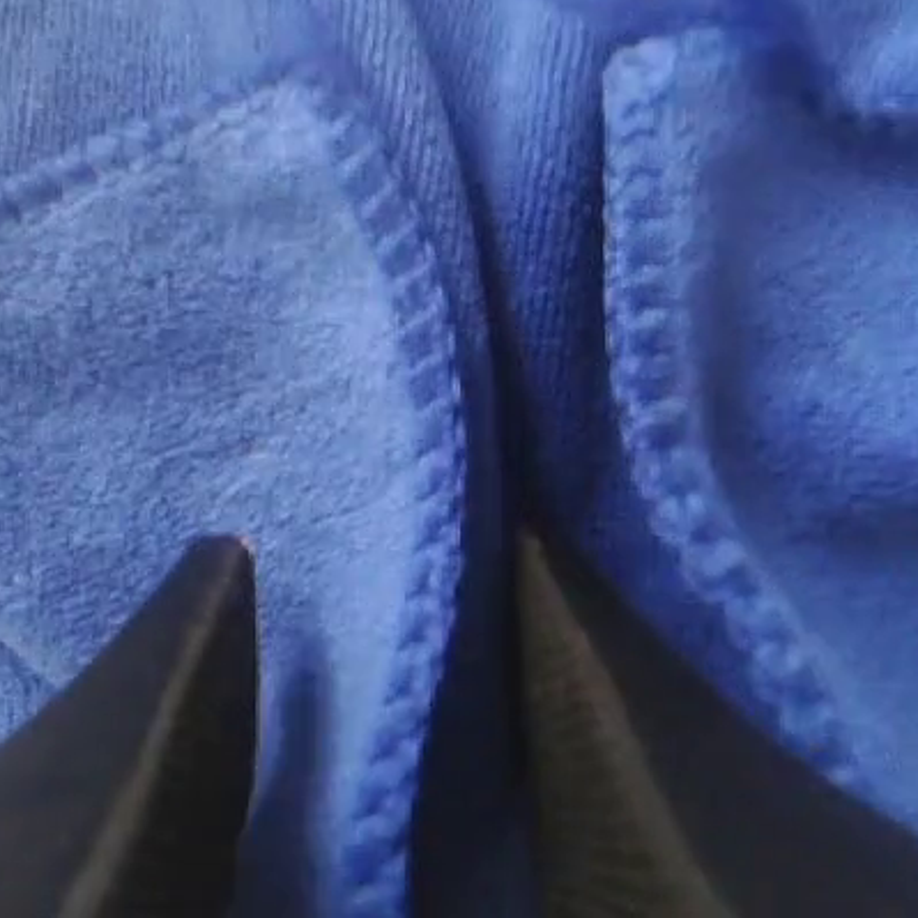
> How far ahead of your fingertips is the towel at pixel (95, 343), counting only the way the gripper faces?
~1.0 centimeters.
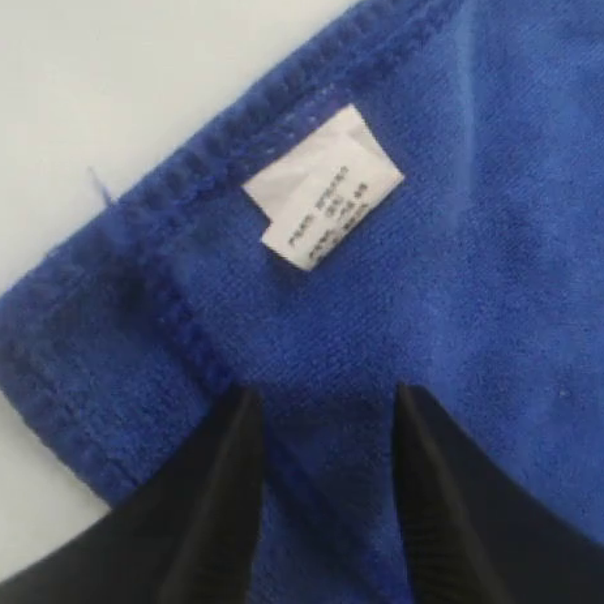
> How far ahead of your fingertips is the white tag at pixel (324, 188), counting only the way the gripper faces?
~1.4 centimeters.
